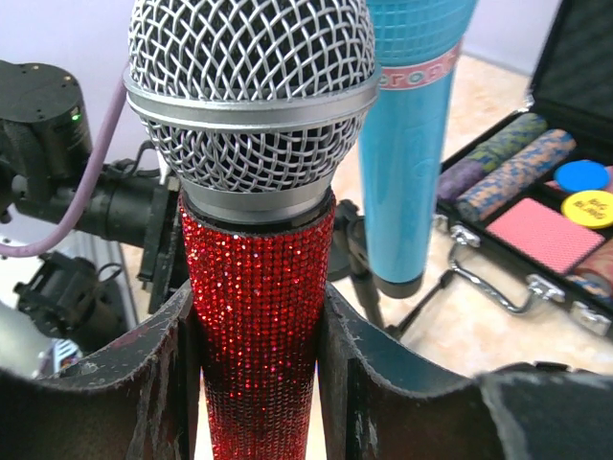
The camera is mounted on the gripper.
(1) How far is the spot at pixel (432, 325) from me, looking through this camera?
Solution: About 44.9 cm.
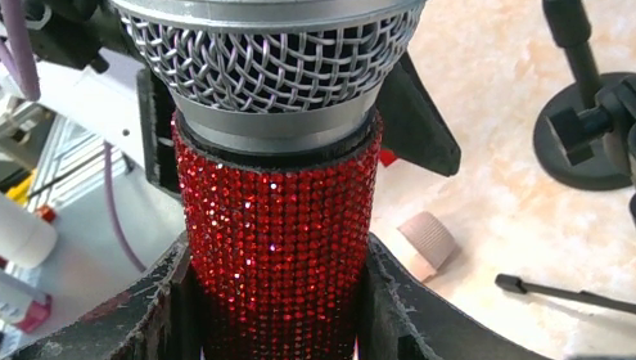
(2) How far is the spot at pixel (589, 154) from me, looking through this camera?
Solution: About 20.9 cm.
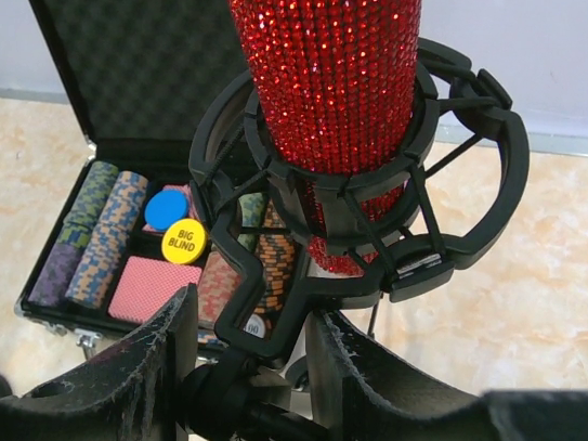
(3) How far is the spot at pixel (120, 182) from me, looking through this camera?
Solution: About 51.1 cm.
